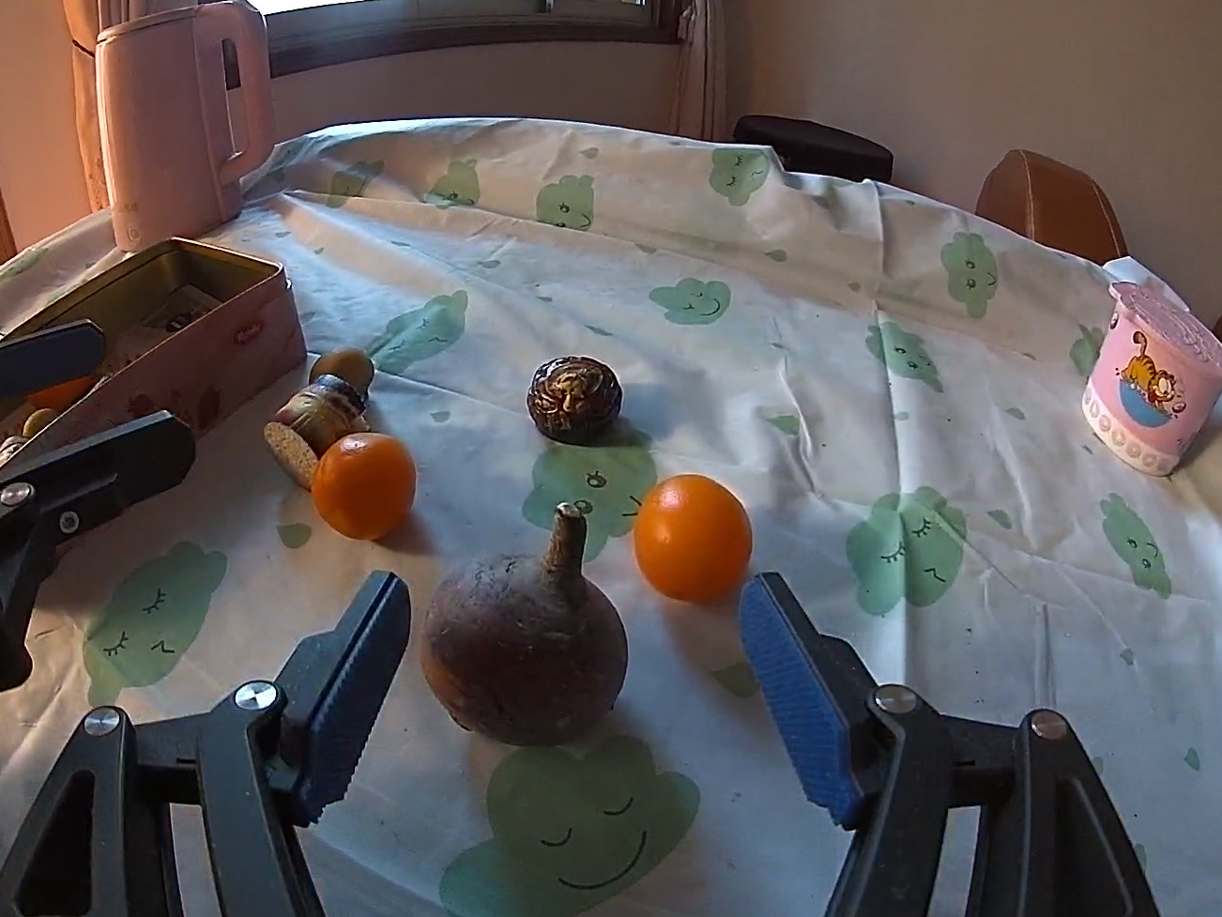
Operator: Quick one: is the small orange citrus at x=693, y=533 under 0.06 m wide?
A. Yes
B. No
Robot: A
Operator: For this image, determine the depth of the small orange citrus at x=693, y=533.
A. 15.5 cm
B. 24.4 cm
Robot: A
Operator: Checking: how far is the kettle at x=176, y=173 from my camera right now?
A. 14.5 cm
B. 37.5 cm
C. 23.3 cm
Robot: B
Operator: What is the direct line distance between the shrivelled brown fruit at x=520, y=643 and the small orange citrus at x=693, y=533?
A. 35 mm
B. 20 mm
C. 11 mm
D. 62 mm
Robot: D
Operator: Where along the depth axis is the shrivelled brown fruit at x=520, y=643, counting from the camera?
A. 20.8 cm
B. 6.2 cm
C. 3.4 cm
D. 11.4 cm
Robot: D
